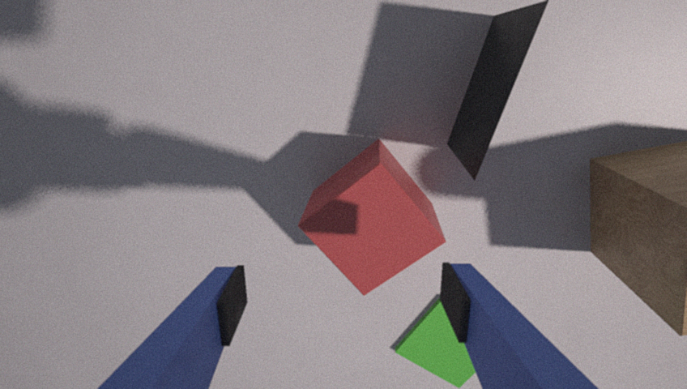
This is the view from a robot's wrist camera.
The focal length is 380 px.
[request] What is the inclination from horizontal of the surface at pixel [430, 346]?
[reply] 0°
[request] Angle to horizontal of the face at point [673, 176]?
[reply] 90°
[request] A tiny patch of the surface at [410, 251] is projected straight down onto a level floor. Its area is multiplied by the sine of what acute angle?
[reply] 90°
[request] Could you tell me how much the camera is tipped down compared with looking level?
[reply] 69°
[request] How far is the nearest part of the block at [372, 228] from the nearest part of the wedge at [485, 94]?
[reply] 1 inch
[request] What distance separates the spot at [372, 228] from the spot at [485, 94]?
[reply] 3 inches
